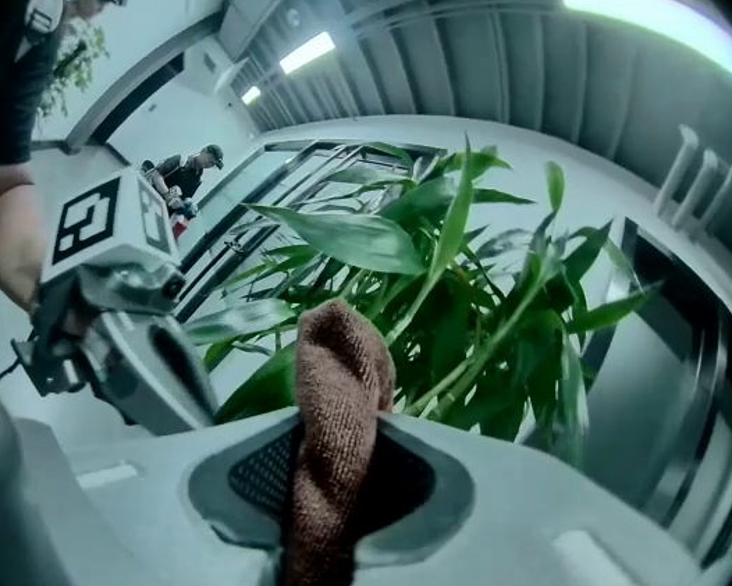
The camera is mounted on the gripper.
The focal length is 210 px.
Question: How far back is the surface at (404, 110) relative to the surface at (493, 224), as seen by the camera (metres)? Tell me briefly.
Answer: My estimate is 1.055 m.

Question: What's the range from the camera to the surface at (507, 305) (metres)? Tell me briefly.
Answer: It's 0.248 m away.

Question: Range to the surface at (395, 329) (metres)? Tell me briefly.
Answer: 0.233 m from the camera.

Question: How much distance lies between the surface at (507, 305) and the surface at (395, 329), point to point (metres)? Tell me briefly.
Answer: Around 0.150 m.

